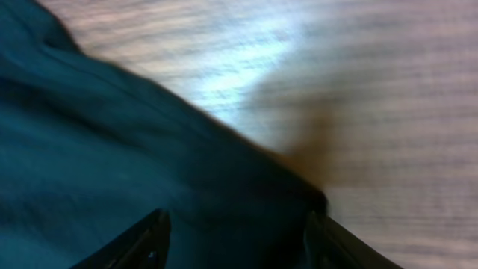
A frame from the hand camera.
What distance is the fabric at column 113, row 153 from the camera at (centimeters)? 12.3 cm.
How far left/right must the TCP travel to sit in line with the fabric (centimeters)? 6.3 cm left.
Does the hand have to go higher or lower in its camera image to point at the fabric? Up.
